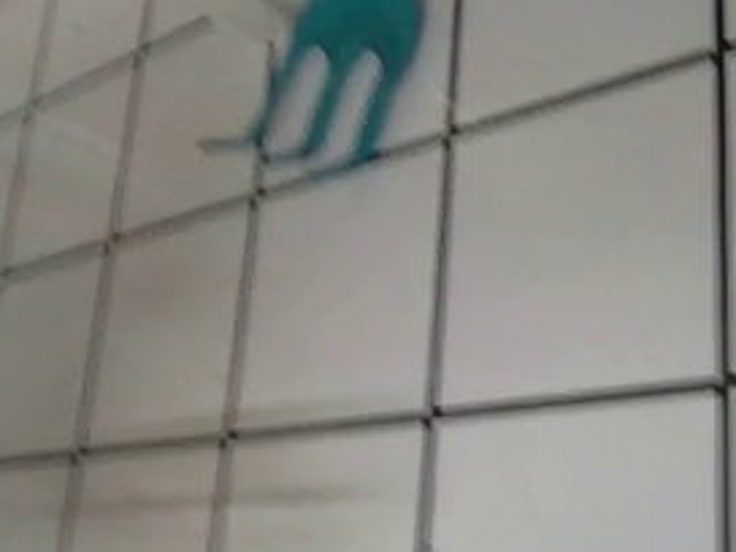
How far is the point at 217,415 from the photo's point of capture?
0.414 m

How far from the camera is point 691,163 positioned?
0.306 m

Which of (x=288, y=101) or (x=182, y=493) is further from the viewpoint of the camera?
(x=288, y=101)

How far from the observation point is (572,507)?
297 mm

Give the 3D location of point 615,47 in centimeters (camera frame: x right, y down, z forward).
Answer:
(7.8, -7.1, 33.8)

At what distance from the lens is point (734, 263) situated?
0.941 ft

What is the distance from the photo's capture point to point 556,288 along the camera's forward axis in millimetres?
324

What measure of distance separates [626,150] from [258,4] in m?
0.182

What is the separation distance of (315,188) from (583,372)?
0.150m

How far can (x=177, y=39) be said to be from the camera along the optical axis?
51.9 centimetres

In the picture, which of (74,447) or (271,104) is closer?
(271,104)

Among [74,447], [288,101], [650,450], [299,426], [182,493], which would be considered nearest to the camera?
[650,450]

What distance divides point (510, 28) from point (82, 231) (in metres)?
0.251

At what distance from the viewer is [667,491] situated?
0.914 feet

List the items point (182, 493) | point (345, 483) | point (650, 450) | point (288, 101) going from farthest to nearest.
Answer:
point (288, 101)
point (182, 493)
point (345, 483)
point (650, 450)

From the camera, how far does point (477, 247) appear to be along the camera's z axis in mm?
351

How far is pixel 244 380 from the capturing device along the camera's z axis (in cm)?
41.0

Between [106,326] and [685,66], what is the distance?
0.932ft

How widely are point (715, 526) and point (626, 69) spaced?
0.144 meters

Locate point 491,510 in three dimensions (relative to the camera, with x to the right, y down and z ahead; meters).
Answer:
(0.037, 0.070, 0.315)

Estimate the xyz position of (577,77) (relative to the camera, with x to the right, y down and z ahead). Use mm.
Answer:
(67, -63, 345)

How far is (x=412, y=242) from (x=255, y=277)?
8.0 centimetres

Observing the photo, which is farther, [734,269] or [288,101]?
[288,101]
